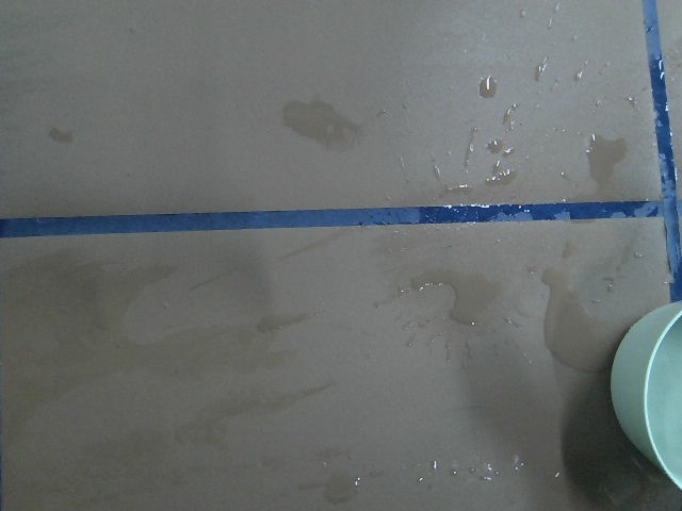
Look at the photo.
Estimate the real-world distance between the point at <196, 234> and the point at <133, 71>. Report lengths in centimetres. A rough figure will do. 10 cm
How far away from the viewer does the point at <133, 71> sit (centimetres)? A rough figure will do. 28 cm
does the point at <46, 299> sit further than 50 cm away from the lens No
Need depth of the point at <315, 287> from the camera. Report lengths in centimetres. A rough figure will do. 28 cm
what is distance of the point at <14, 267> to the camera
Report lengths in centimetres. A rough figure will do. 26 cm
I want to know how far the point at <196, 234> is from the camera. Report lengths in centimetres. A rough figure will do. 27 cm
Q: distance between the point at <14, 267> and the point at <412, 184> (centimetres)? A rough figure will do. 22 cm
